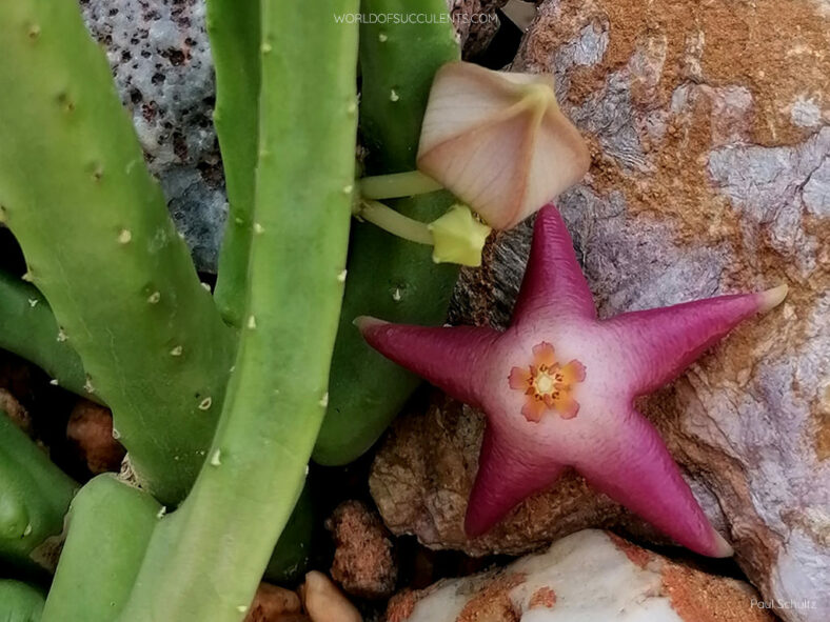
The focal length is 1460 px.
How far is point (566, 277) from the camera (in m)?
0.143
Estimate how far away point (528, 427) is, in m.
0.138
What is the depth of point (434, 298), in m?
0.153
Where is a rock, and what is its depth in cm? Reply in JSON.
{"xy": [447, 481], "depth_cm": 16.2}
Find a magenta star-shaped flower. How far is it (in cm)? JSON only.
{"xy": [571, 388], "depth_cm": 13.7}
